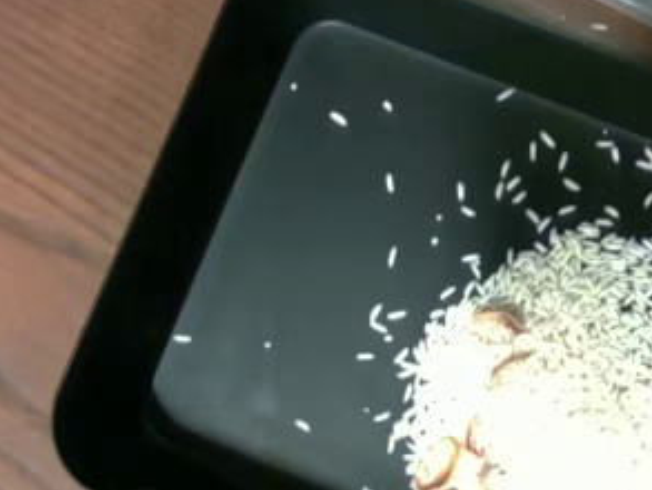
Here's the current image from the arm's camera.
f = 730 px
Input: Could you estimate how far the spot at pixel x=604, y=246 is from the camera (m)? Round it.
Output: 0.25 m.
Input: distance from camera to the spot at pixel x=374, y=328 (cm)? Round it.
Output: 26 cm.
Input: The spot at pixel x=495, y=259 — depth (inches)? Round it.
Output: 10 in.
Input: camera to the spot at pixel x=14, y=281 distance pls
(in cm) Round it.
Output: 30 cm.
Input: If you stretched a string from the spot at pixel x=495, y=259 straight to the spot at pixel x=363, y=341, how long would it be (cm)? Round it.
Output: 6 cm.
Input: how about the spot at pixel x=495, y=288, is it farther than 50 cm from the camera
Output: No.
